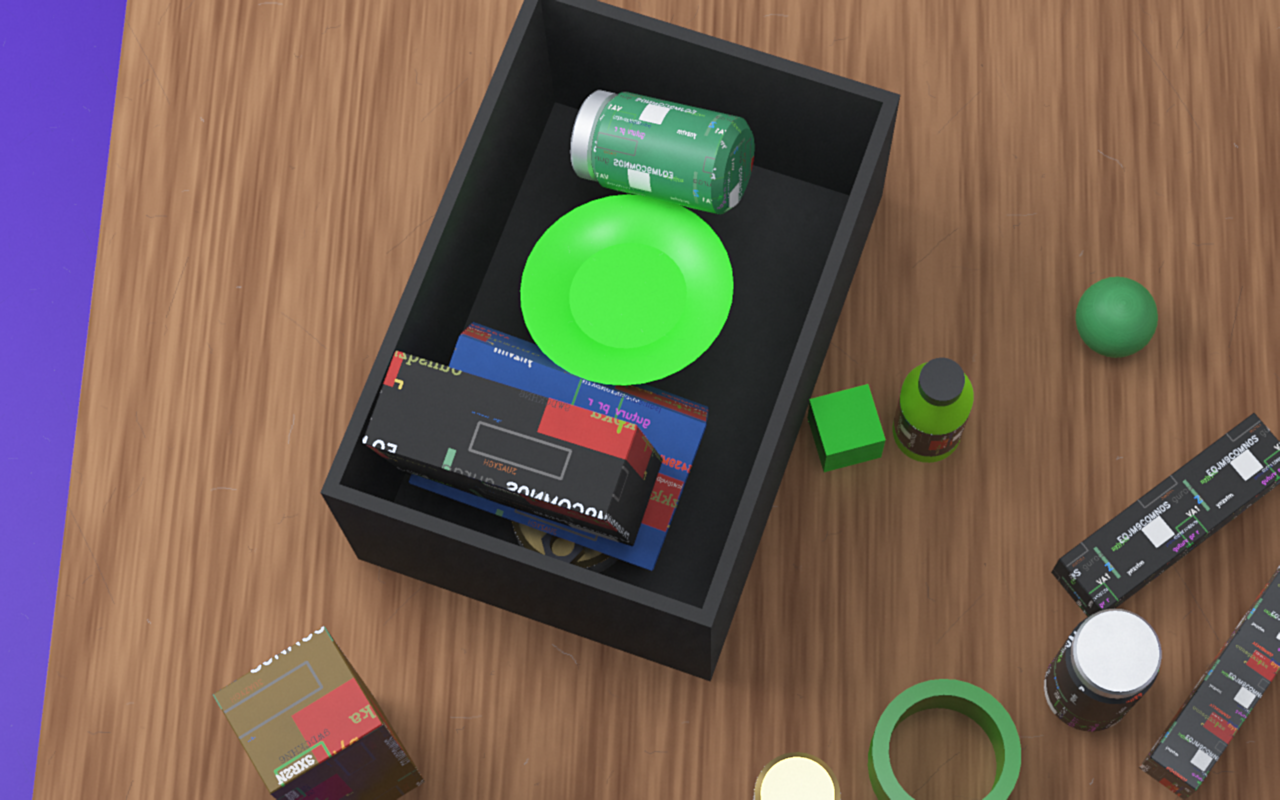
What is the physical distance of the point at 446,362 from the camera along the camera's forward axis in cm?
166.9

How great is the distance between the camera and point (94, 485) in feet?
5.455

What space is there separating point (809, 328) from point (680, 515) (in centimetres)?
20.3

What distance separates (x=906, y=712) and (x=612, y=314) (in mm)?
329

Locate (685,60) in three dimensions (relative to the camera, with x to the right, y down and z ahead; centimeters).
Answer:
(3.1, -23.0, 159.8)

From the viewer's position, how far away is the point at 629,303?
5.111 ft

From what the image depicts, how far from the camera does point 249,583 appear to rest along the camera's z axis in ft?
5.373

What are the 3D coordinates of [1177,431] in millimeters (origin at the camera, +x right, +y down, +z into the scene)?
(377, 22, 1654)

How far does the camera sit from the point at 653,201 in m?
1.576

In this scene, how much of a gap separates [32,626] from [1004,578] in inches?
43.14

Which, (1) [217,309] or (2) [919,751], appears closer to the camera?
(2) [919,751]

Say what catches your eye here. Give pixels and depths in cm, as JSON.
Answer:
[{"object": "box", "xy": [1172, 518], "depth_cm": 159.4}, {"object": "jar", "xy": [1102, 669], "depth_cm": 147.8}]

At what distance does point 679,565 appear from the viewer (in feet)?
5.350

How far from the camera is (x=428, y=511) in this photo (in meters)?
1.647

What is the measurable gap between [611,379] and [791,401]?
0.120 metres

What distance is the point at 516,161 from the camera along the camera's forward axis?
167.9cm

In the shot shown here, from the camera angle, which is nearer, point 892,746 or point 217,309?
point 892,746

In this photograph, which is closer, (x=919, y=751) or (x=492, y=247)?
(x=919, y=751)
